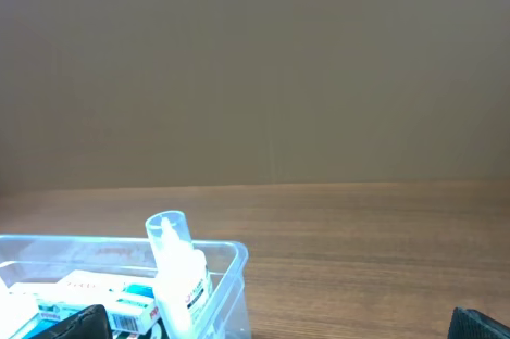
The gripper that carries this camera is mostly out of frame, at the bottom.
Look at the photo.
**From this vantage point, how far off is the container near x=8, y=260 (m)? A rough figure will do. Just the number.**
0.39

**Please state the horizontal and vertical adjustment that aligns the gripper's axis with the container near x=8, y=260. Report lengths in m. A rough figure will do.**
left: 0.32 and down: 0.16

